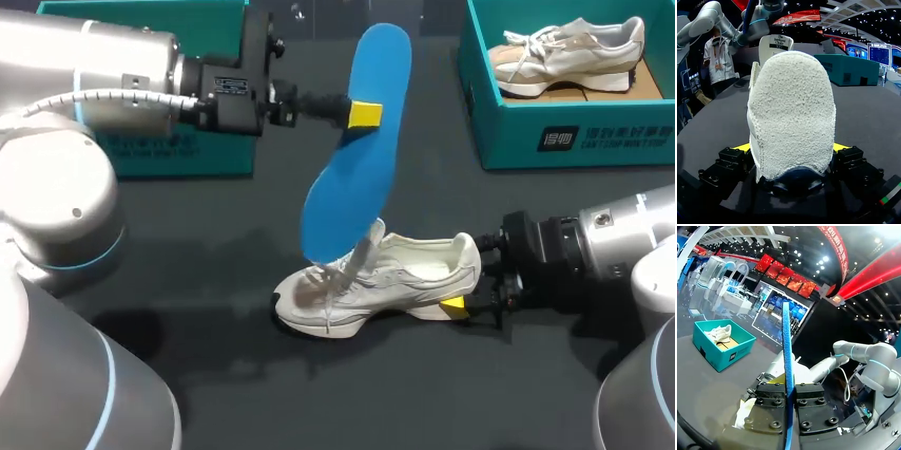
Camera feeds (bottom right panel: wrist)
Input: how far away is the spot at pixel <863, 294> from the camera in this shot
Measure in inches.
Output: about 160.9 in
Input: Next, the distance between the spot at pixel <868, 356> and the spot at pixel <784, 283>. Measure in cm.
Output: about 666.6 cm
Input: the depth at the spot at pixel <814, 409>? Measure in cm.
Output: about 6.2 cm
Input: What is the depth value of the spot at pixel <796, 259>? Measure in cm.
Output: about 483.2 cm
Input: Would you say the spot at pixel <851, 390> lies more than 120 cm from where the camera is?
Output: yes
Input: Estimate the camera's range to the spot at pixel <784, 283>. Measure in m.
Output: about 5.853 m
